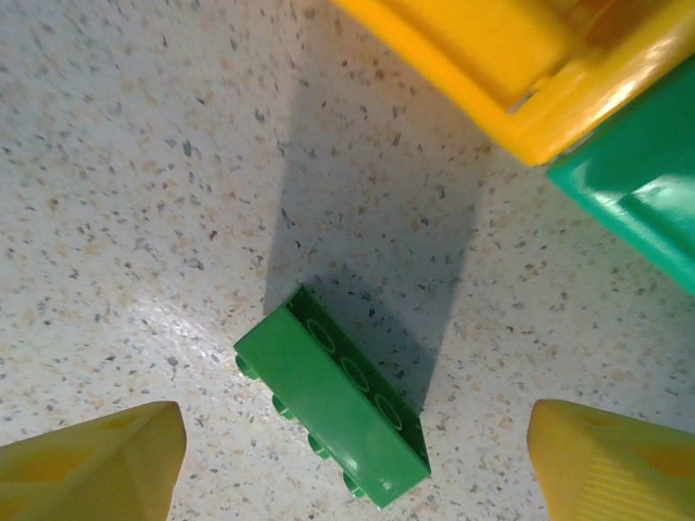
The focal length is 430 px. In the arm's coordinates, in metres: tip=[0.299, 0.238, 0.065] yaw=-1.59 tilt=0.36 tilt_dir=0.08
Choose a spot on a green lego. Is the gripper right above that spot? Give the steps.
Green lego: at (324, 384)
Spot straight below the gripper: (358, 381)
Gap right in the image ≈ -0.010 m
Gap up in the image ≈ -0.001 m
Image right, in the arm's axes = (cos(yaw), sin(yaw)) = (cos(-1.59), sin(-1.59)) = (-0.019, -1.000)
Image up, in the arm's axes = (-sin(yaw), cos(yaw)) = (1.000, -0.019)
Move = gap right × image right + gap up × image up = -0.010 × (-0.019, -1.000) + (-0.001) × (1.000, -0.019) = (-0.001, 0.010) m
Goal = tip + move = (0.299, 0.238) + (-0.001, 0.010) = (0.298, 0.248) m
Distance to move = √((-0.001)² + 0.010²) = 0.010 m
Lined up (within 0.02 m)? 0.010 < 0.02, so yes
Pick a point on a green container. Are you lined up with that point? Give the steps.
Green container: at (631, 176)
Spot straight below the gripper: (358, 381)
Gap right in the image ≈ 0.061 m
Gap up in the image ≈ 0.053 m
Image right, in the arm's axes = (cos(yaw), sin(yaw)) = (cos(-1.59), sin(-1.59)) = (-0.019, -1.000)
Image up, in the arm's axes = (-sin(yaw), cos(yaw)) = (1.000, -0.019)
Move = gap right × image right + gap up × image up = 0.061 × (-0.019, -1.000) + 0.053 × (1.000, -0.019) = (0.052, -0.062) m
Goal = tip + move = (0.299, 0.238) + (0.052, -0.062) = (0.351, 0.176) m
Distance to move = √(0.052² + (-0.062)²) = 0.081 m
Lined up (within 0.02 m)? 0.081 ≥ 0.02, so no
